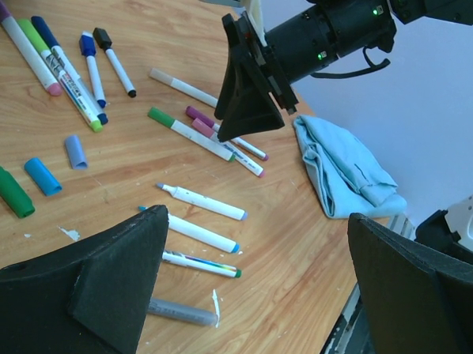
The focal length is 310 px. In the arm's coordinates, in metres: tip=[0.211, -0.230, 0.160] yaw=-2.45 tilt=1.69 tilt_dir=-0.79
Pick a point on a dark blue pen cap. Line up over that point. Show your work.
Dark blue pen cap: at (39, 173)
Spot straight below the gripper: (133, 320)
Error right in the picture: about -0.109 m
Error up in the picture: about 0.077 m
Picture right, in the arm's axes = (cos(yaw), sin(yaw)) = (cos(-2.45), sin(-2.45)) = (-0.770, -0.638)
Picture up, in the arm's axes = (-sin(yaw), cos(yaw)) = (0.638, -0.770)
Move = error right * picture right + error up * picture up = -0.109 * (-0.770, -0.638) + 0.077 * (0.638, -0.770) = (0.133, 0.010) m
Target = tip + move = (0.211, -0.230) + (0.133, 0.010) = (0.344, -0.220) m
Distance to move = sqrt(0.133^2 + 0.010^2) = 0.133 m
Already lined up (within 0.02 m)? 0.133 >= 0.02, so no
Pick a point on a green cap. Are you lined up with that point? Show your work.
Green cap: at (155, 114)
Spot straight below the gripper: (133, 320)
Error right in the picture: about -0.055 m, after correcting for the viewing angle (in raw pixels, the point is right of the landing spot)
Error up in the picture: about 0.222 m
Picture right, in the arm's axes = (cos(yaw), sin(yaw)) = (cos(-2.45), sin(-2.45)) = (-0.770, -0.638)
Picture up, in the arm's axes = (-sin(yaw), cos(yaw)) = (0.638, -0.770)
Move = error right * picture right + error up * picture up = -0.055 * (-0.770, -0.638) + 0.222 * (0.638, -0.770) = (0.184, -0.136) m
Target = tip + move = (0.211, -0.230) + (0.184, -0.136) = (0.395, -0.366) m
Distance to move = sqrt(0.184^2 + (-0.136)^2) = 0.229 m
Lined up (within 0.02 m)? 0.229 >= 0.02, so no
